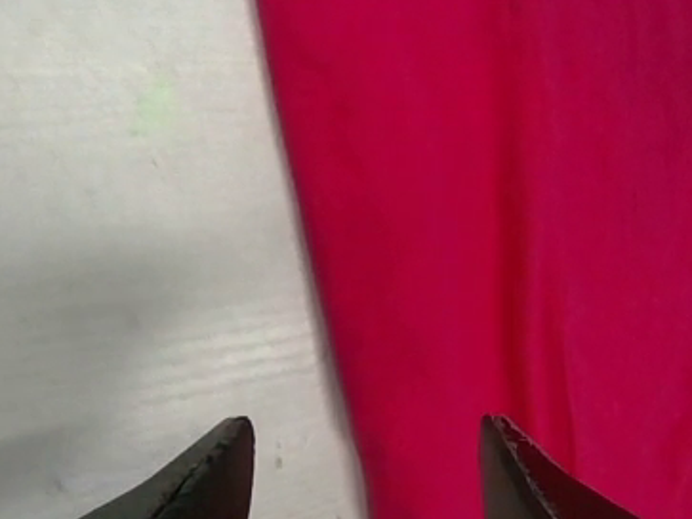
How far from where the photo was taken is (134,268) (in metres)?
0.205

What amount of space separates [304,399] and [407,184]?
78mm

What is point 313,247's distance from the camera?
0.762 ft

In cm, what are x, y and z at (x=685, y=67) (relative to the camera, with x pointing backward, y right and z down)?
(-32.2, 15.0, -8.5)

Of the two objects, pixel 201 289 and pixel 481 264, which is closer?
pixel 201 289

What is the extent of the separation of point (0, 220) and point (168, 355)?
55 millimetres

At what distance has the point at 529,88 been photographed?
0.897ft

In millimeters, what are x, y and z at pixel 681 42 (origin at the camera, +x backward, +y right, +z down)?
(-319, 147, -95)

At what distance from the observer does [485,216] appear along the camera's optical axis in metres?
0.264

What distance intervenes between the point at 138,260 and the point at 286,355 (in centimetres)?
5.4

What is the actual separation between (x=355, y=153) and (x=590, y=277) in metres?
0.120

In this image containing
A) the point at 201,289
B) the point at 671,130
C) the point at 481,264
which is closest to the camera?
the point at 201,289

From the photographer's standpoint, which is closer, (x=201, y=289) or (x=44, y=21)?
(x=44, y=21)

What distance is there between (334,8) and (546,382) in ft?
0.519

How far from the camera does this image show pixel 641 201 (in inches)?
12.22

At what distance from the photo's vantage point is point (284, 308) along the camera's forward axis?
0.751 feet

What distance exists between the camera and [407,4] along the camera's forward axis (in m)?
0.243

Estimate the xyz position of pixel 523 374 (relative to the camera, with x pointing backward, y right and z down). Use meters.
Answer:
(-0.277, 0.068, 0.044)

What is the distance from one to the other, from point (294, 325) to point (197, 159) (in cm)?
5.7

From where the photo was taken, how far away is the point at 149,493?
10.1cm

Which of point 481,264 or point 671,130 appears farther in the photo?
point 671,130

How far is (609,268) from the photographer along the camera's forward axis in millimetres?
301

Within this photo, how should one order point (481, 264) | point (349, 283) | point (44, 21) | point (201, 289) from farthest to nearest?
point (481, 264) > point (349, 283) > point (201, 289) > point (44, 21)
